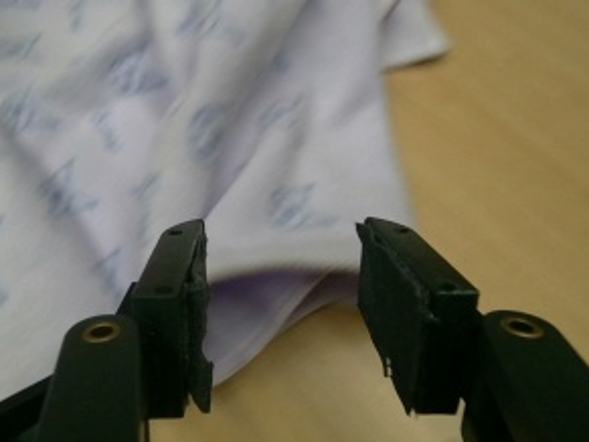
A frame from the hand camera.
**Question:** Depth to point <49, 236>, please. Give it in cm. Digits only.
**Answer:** 17.7

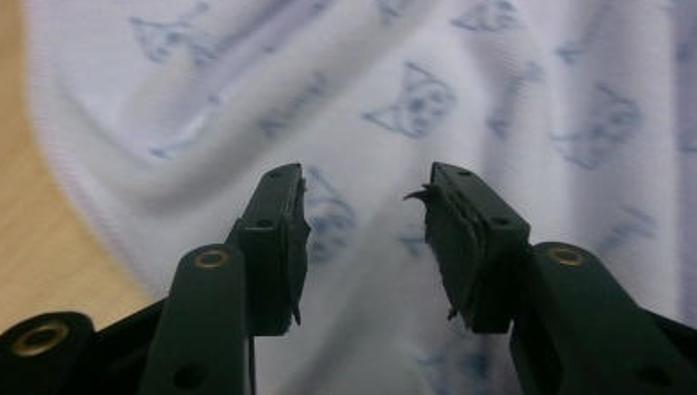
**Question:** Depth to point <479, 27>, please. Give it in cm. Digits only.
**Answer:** 14.7

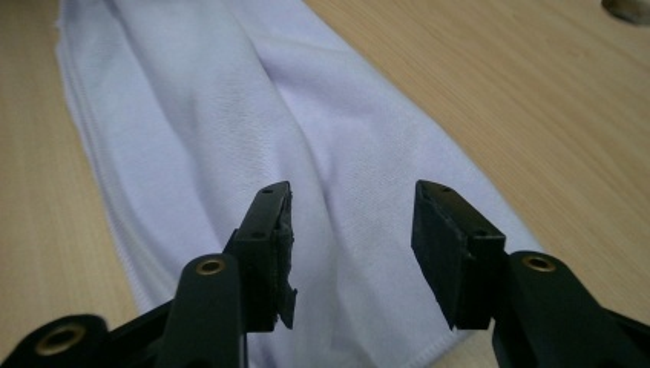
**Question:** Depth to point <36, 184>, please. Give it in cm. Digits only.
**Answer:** 20.2

